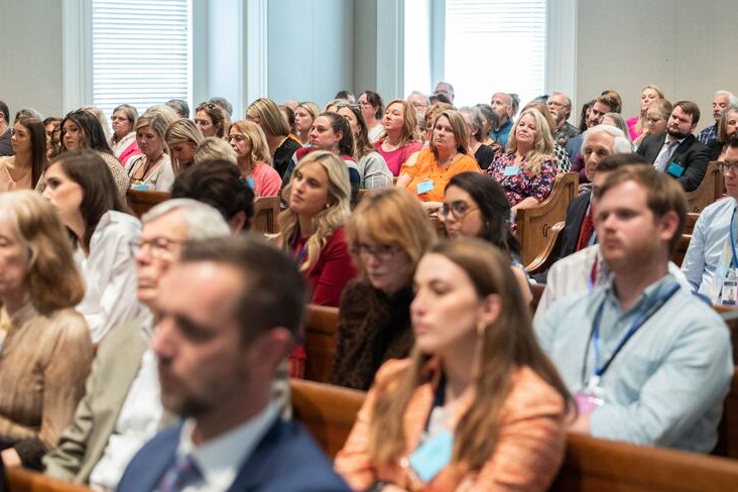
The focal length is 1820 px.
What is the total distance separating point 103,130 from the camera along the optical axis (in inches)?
494

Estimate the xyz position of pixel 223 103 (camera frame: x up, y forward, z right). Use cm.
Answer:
(141, 1806, -144)

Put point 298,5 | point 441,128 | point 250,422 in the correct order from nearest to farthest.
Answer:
point 250,422
point 441,128
point 298,5

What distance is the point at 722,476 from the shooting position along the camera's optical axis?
11.7 ft

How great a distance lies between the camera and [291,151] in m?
13.9

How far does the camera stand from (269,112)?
14.0 m

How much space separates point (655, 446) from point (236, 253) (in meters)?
1.89

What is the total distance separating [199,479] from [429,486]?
101 centimetres

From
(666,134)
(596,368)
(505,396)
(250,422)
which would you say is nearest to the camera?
(250,422)

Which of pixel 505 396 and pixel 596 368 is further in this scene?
pixel 596 368

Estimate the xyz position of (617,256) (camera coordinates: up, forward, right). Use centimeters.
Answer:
(-3, 483, 66)

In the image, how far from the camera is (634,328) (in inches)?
187

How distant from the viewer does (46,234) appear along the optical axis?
5073 millimetres

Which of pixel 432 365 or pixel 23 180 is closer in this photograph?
pixel 432 365

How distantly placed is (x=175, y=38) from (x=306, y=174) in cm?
1375

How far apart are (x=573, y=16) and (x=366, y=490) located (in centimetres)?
1738

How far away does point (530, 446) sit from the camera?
3.61 metres

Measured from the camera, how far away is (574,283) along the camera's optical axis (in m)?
6.15

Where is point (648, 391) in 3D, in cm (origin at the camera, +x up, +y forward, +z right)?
(-36, 446, 69)

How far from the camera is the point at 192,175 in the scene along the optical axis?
22.6ft

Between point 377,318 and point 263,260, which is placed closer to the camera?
point 263,260

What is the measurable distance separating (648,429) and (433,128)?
315 inches

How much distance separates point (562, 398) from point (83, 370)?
166cm
